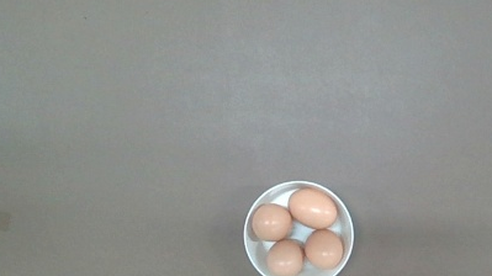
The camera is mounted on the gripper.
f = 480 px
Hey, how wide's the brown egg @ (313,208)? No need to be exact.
5 centimetres
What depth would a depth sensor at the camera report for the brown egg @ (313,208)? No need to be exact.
52 centimetres
